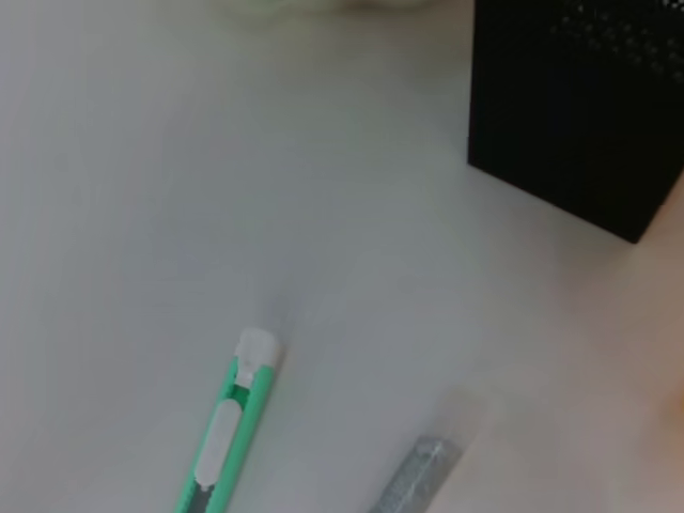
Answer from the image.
| the point at (208, 216) z-depth (centimetres) | 27 |
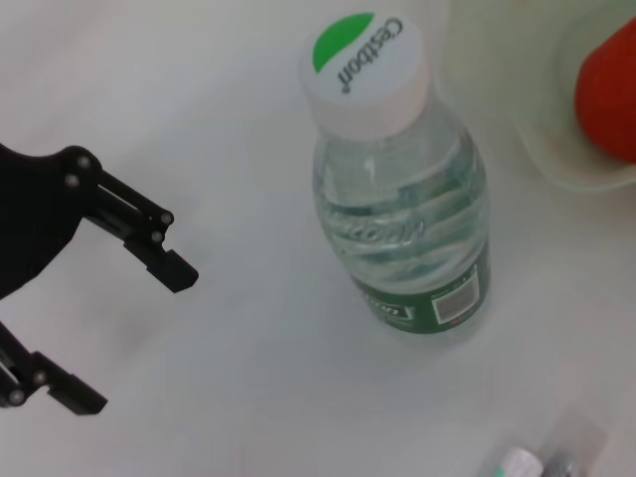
| the point at (365, 41) z-depth (centimetres) | 15 |
